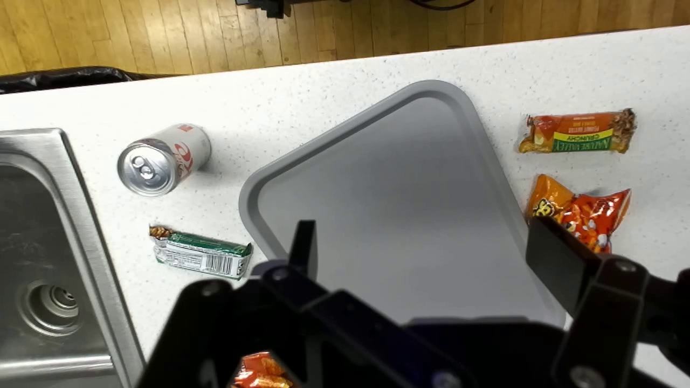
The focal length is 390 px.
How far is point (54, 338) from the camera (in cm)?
57.7
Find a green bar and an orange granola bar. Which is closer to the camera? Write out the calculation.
Green bar: at (202, 255), depth ≈ 49.3 cm
Orange granola bar: at (579, 131), depth ≈ 44.1 cm
Comparison: 44.1 < 49.3
Answer: orange granola bar
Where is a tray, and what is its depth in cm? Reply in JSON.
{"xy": [399, 188], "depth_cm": 48.7}
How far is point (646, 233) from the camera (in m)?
0.511
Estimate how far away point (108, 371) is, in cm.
59.1
